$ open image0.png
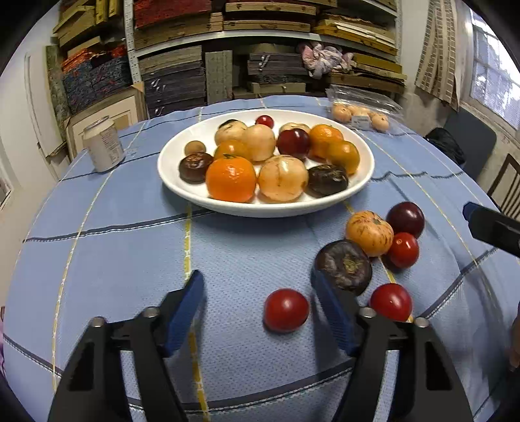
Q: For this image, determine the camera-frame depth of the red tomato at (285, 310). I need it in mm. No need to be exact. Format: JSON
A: {"result_mm": 104}
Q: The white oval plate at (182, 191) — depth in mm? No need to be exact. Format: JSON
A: {"result_mm": 153}
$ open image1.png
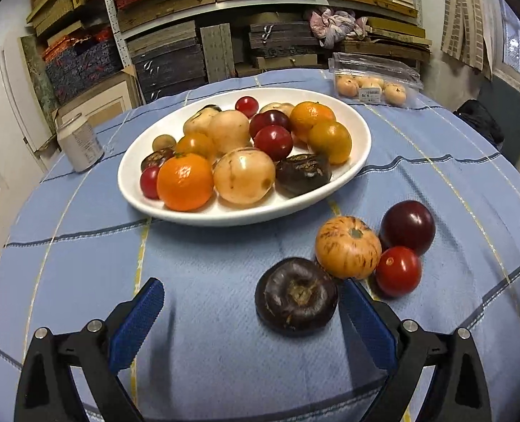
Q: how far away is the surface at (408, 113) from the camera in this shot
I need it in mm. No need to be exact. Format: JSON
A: {"result_mm": 293}
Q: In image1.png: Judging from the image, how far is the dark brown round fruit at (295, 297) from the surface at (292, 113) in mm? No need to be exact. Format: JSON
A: {"result_mm": 170}
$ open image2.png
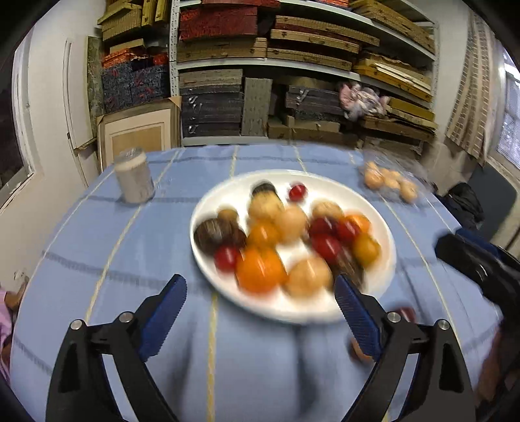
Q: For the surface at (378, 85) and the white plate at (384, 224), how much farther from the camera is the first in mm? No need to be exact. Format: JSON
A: {"result_mm": 695}
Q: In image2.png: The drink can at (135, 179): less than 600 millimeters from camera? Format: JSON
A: {"result": true}
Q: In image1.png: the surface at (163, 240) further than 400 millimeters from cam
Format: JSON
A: {"result": false}
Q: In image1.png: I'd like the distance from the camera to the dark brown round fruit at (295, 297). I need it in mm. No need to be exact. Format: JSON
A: {"result_mm": 103}
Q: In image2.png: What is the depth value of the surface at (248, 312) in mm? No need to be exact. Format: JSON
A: {"result_mm": 186}
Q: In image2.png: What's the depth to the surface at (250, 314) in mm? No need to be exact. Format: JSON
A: {"result_mm": 184}
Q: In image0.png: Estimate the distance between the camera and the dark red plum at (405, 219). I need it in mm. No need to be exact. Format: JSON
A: {"result_mm": 140}
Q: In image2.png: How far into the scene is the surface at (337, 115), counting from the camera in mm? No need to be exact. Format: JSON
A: {"result_mm": 1113}
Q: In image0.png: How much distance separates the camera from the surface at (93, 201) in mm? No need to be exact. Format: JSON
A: {"result_mm": 211}
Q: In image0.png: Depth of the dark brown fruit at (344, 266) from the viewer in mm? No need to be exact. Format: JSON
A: {"result_mm": 121}
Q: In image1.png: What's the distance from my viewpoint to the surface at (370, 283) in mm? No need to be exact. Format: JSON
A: {"result_mm": 124}
